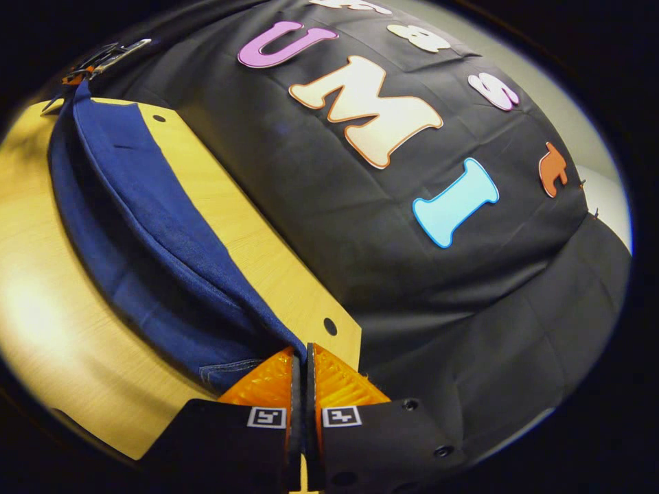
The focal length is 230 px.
> How far does pixel 279,175 lie from the point of view of this shot?
50.2 cm
> What is the depth value of pixel 484,196?
48.6 cm
> I need the actual distance from pixel 333,173 to pixel 279,175, not the on-screen one.
13.3 cm
> Quick one: pixel 395,294 or pixel 333,173, which is farther out from the camera?
pixel 395,294
